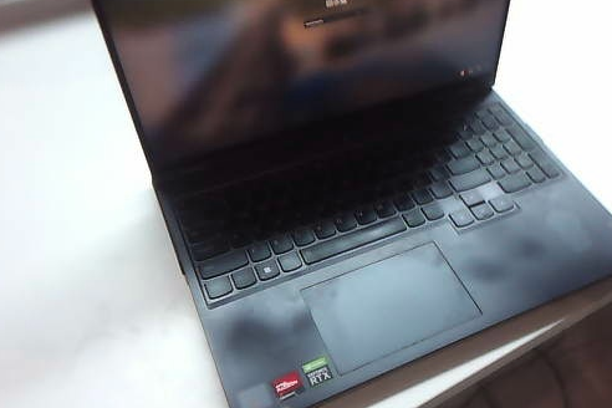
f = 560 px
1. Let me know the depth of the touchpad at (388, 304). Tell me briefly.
Around 43.4 centimetres.
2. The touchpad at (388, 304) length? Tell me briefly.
Approximately 11.8 centimetres.
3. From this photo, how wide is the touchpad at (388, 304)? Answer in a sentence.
My estimate is 7.3 centimetres.
